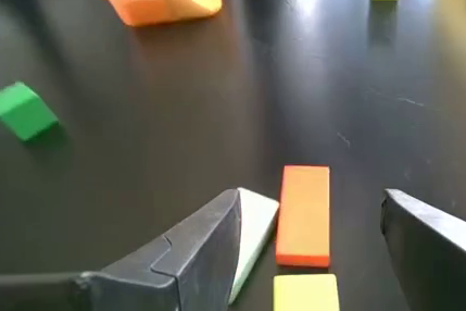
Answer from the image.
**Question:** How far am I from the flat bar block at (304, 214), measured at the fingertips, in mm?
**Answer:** 100 millimetres

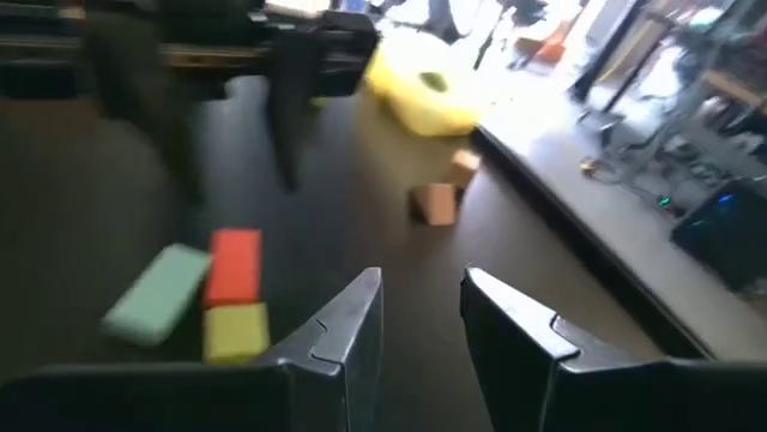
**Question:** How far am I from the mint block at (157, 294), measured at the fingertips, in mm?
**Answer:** 201 millimetres

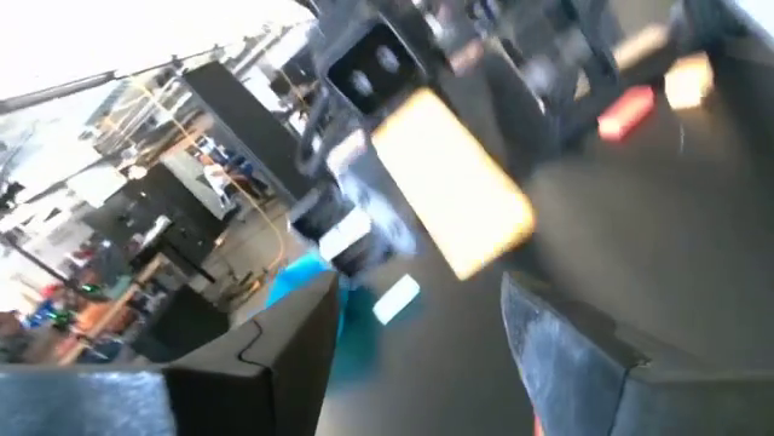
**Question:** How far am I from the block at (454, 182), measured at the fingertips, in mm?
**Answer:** 38 millimetres

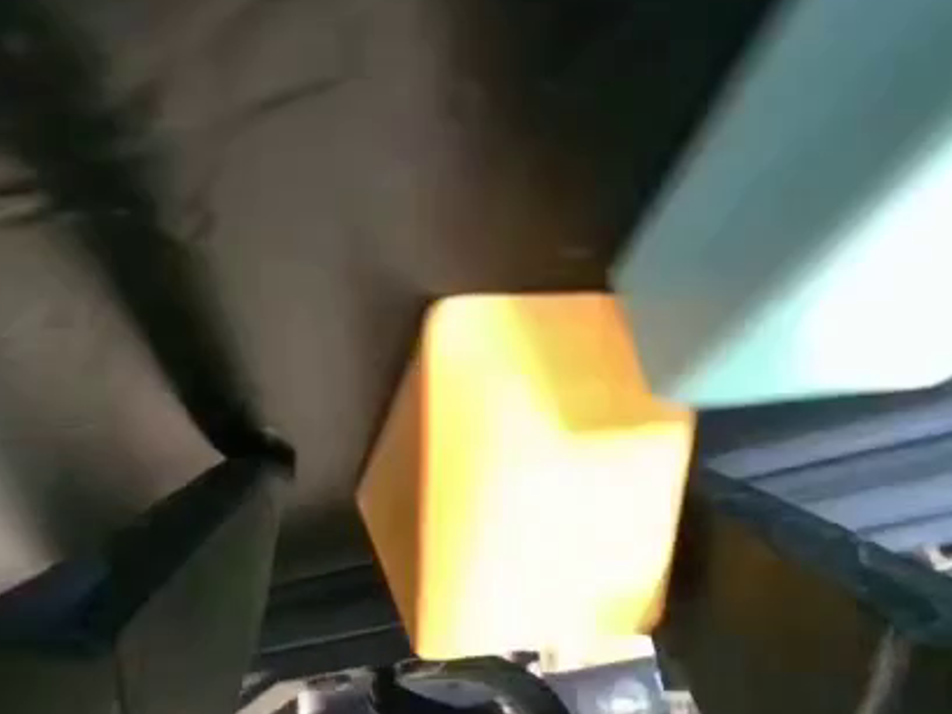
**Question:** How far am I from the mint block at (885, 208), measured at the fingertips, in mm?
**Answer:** 72 millimetres

